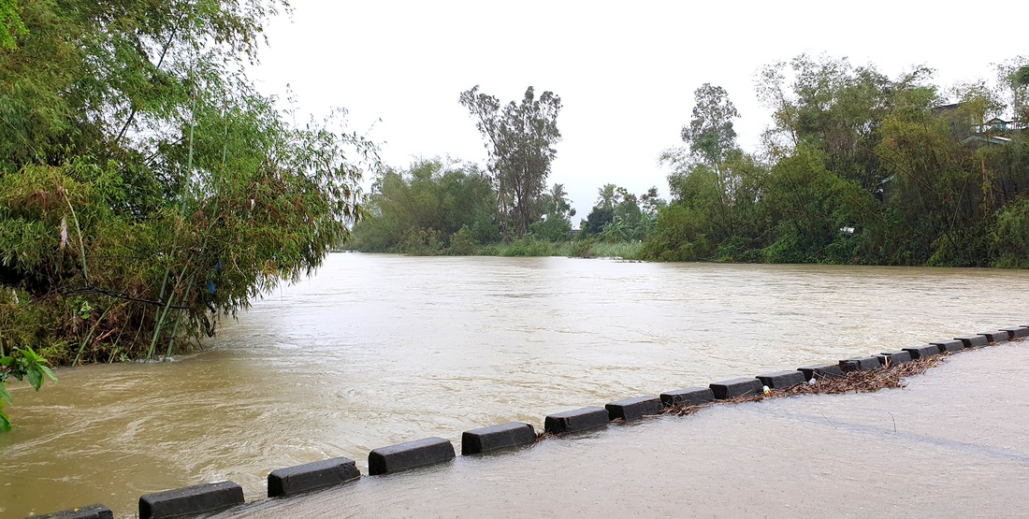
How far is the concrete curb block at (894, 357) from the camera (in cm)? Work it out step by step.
Endpoints: (878, 359), (910, 354)
Real size ≈ 25.7 cm
Apparent size = √((910 − 878)² + (359 − 354)²) = 32 px
Focal length ≈ 730 px
Distance = focal length × real size ÷ apparent size = 730 × 25.7 ÷ 32 = 586.3 cm
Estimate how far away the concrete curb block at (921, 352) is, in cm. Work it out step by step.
Endpoints: (902, 349), (940, 351)
Real size ≈ 32.3 cm
Apparent size = √((940 − 902)² + (351 − 349)²) = 38 px
Distance = focal length × real size ÷ apparent size = 730 × 32.3 ÷ 38 = 620.5 cm
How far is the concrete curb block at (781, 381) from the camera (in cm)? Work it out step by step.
Endpoints: (762, 382), (805, 376)
Real size ≈ 29.3 cm
Apparent size = √((805 − 762)² + (382 − 376)²) = 43 px
Distance = focal length × real size ÷ apparent size = 730 × 29.3 ÷ 43 = 497.4 cm
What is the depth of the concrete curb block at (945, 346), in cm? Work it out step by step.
Endpoints: (930, 344), (963, 343)
Real size ≈ 29.4 cm
Apparent size = √((963 − 930)² + (344 − 343)²) = 33 px
Distance = focal length × real size ÷ apparent size = 730 × 29.4 ÷ 33 = 650.4 cm
